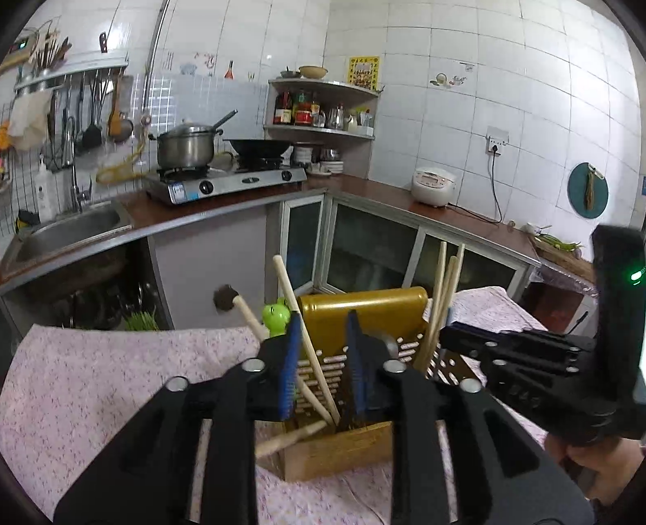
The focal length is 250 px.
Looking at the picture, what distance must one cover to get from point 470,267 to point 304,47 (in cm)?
185.3

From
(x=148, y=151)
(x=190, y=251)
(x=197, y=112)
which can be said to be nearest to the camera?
(x=190, y=251)

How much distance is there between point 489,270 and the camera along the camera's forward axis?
36.87 inches

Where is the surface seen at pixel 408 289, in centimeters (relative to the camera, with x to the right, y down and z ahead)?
(7.1, 2.3, 20.1)

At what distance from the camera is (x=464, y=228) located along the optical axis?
97.9 centimetres

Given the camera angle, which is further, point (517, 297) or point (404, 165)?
point (404, 165)

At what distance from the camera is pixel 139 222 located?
632 mm

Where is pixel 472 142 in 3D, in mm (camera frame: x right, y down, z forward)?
(926, -732, 1229)

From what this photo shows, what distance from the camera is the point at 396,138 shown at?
1.513m

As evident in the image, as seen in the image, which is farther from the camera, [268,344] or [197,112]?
[197,112]

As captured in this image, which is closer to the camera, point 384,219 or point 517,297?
point 517,297

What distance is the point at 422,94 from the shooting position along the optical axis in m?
1.289

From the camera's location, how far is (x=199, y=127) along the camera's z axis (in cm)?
77.4

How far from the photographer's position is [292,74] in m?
1.288

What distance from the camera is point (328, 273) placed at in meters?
1.529

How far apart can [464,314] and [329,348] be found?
374 millimetres

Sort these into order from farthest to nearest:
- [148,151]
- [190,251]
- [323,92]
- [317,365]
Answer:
[323,92]
[148,151]
[190,251]
[317,365]

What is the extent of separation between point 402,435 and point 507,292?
45.08 inches

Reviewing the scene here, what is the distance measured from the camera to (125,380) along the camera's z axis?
0.217m

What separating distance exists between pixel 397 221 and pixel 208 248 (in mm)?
833

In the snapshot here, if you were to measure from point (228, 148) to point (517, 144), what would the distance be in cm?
175.5

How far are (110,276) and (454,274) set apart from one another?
911mm

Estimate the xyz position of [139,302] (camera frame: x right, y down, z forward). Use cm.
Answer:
(-82.0, 18.3, 90.2)
